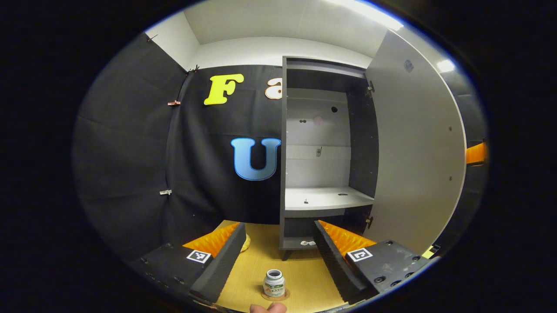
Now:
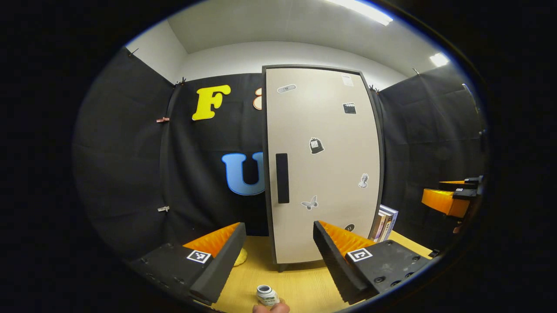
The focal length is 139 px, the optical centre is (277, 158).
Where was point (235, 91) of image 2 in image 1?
[248, 80]
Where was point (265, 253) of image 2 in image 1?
[270, 239]
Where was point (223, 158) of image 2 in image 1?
[232, 142]
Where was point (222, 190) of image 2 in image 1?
[228, 174]
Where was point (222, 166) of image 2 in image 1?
[231, 150]
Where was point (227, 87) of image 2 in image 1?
[240, 75]
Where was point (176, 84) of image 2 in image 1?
[190, 71]
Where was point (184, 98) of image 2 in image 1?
[197, 84]
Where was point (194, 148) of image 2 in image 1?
[203, 132]
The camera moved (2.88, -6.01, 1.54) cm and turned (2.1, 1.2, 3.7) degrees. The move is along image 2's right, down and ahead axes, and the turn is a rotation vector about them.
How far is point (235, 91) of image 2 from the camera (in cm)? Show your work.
In image 1: (248, 80)
Lens distortion: too large to triangulate
Estimated depth ≈ 86.5 cm
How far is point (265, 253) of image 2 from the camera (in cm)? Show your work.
In image 1: (270, 239)
Lens distortion: too large to triangulate
Estimated depth ≈ 57.1 cm
